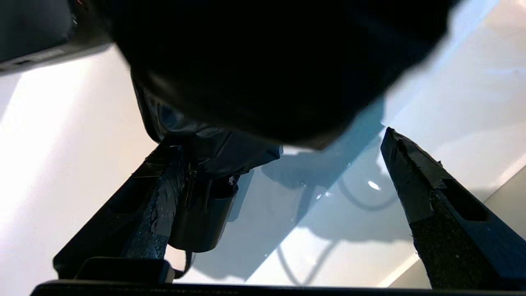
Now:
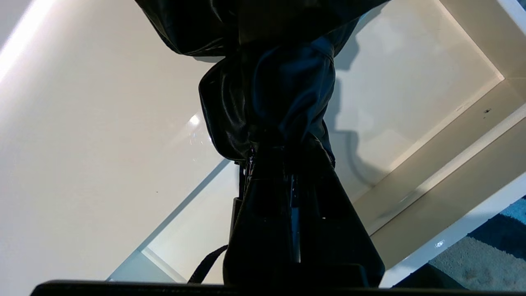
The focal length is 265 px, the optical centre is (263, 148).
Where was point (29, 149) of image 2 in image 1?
[35, 253]
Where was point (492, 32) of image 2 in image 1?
out of view
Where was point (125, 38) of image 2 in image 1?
[128, 112]
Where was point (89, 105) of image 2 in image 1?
[97, 197]
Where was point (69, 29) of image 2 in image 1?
[61, 110]
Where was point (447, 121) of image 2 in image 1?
out of view
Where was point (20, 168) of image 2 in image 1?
[28, 275]
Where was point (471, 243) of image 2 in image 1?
out of view
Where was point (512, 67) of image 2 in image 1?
out of view
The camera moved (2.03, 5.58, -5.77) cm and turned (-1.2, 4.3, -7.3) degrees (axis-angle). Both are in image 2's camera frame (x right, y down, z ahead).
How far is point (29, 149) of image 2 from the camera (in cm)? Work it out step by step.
Same point in image 1: (35, 253)
Lens distortion: small
Corrected for the turn = (35, 253) rotated by (1.2, -4.3, 7.3) degrees = (-13, 221)
Parallax in y = 221 - 149 = 72 px
Pixels from centre = 221 - 148 = 73 px
Depth = (focal length * move down - pixels from centre * move ahead) / parallax = (265 * 5.58 - 73 * (-5.77)) / 72 = (1478.7 - (-421.21)) / 72 = 1899.91 / 72 = 26.4 cm
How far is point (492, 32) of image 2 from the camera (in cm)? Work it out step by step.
Same point in image 1: out of view, so can't triangulate
Depth ≈ 26.8 cm
